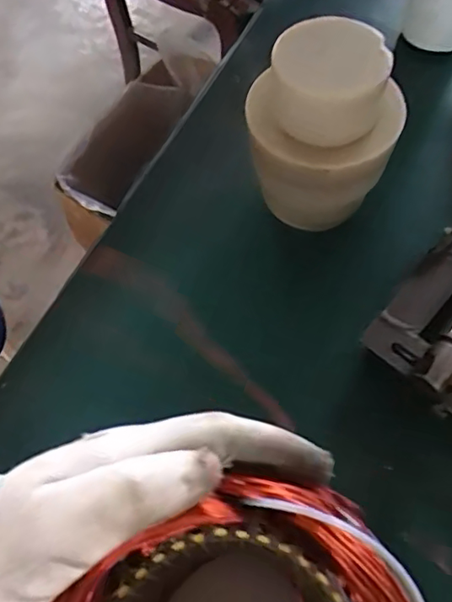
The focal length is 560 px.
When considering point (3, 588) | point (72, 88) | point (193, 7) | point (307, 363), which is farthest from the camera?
point (72, 88)

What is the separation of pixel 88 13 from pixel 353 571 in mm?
1855

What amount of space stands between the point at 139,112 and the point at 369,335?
2.372 ft

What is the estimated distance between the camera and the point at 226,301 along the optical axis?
59.8 centimetres

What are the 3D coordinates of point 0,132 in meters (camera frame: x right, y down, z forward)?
(-0.629, -0.469, 1.510)

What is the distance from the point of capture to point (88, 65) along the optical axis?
1.593 metres

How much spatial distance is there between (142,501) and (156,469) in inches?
0.47

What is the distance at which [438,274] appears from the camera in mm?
422

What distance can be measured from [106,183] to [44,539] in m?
0.937

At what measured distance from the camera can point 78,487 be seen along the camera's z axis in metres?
0.202

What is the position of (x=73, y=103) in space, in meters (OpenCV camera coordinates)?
(-0.420, -0.543, 1.491)

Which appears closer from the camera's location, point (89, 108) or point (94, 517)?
point (94, 517)

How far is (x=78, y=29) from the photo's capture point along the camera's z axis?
164.7 cm

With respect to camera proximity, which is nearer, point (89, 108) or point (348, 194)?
point (348, 194)

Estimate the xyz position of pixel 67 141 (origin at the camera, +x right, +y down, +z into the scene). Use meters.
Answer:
(-0.422, -0.422, 1.443)

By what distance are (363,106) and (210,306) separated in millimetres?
304

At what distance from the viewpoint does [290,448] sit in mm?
240

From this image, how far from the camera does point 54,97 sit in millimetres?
1534

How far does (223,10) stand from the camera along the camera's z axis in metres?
1.022

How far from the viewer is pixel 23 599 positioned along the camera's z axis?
0.193m

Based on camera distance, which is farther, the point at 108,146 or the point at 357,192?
the point at 108,146

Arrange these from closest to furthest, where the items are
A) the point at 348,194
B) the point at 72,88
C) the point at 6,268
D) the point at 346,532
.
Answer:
the point at 346,532, the point at 348,194, the point at 6,268, the point at 72,88

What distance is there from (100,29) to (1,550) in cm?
172.0
